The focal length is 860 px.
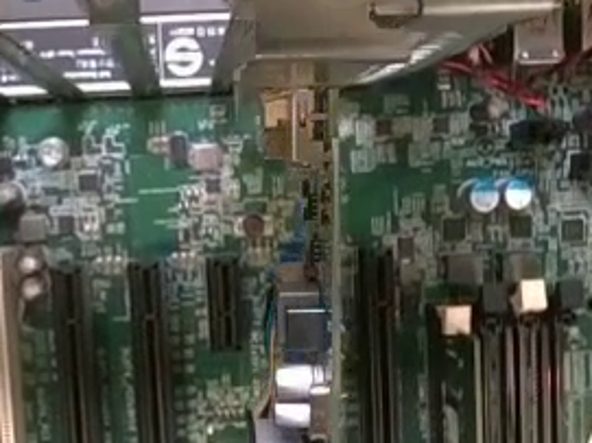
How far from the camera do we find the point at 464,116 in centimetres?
23.9

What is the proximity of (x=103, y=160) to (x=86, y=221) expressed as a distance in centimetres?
1.7

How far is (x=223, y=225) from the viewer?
0.232 m

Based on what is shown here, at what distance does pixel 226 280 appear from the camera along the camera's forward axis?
8.84 inches

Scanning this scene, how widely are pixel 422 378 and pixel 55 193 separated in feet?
0.369

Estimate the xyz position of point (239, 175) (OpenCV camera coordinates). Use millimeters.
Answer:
(-16, -12, 232)

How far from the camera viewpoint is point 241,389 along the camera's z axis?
0.770ft

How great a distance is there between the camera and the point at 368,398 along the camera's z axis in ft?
0.777

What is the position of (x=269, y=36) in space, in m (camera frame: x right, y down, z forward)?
(-0.004, -0.028, 0.132)

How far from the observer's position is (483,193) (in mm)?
231

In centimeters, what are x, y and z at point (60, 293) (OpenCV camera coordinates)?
(-6.2, 1.9, 22.1)

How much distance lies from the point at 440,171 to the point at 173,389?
0.094 metres

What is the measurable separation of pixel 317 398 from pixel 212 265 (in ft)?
0.269

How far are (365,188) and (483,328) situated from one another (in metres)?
0.049

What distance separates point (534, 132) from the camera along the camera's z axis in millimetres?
224

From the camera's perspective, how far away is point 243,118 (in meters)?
0.232

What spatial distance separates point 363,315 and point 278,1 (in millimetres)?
124

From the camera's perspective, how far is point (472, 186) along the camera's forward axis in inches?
9.20
